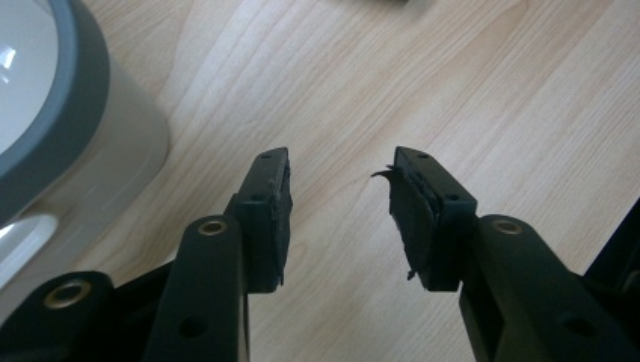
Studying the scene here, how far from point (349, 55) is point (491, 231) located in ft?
0.433

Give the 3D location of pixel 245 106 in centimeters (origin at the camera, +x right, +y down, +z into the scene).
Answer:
(-3.8, -3.8, 16.8)

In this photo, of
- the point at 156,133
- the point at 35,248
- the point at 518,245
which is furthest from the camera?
the point at 156,133

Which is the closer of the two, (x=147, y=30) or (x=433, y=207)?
(x=433, y=207)

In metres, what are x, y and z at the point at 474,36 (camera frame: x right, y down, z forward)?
(0.089, -0.082, 0.185)

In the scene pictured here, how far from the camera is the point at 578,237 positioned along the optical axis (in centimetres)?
17.6

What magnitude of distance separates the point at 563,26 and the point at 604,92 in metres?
0.045

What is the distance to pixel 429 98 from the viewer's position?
0.178 m

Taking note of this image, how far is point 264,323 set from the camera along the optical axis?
15.8cm

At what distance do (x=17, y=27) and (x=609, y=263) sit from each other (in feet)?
1.069

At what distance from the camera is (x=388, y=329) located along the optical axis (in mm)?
162

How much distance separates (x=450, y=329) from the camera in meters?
0.164

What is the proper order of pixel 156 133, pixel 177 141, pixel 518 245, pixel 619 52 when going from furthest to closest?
1. pixel 619 52
2. pixel 177 141
3. pixel 156 133
4. pixel 518 245

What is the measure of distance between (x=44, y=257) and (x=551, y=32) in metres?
0.275

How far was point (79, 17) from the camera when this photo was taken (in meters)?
0.080

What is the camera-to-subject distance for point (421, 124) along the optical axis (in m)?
0.176

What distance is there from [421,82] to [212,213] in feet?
0.430

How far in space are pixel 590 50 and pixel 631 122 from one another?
0.157 ft

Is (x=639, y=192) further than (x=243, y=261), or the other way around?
(x=639, y=192)

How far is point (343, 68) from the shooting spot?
0.575ft

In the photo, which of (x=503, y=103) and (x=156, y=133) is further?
(x=503, y=103)

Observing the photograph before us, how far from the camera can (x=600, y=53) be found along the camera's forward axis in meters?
0.191

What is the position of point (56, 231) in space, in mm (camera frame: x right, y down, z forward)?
(-86, 17, 107)
